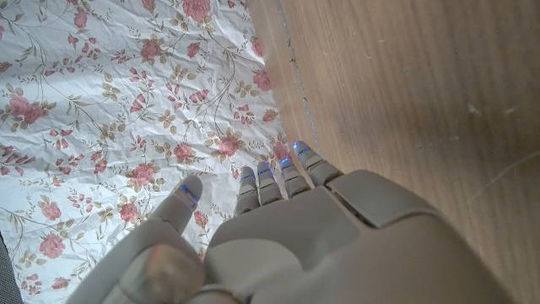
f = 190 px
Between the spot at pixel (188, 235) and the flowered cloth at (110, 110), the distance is 15.2 inches.
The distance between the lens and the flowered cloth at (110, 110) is 20.8 inches.
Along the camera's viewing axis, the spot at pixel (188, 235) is 20.1 inches out.
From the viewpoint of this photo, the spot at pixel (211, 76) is 21.1 inches away.
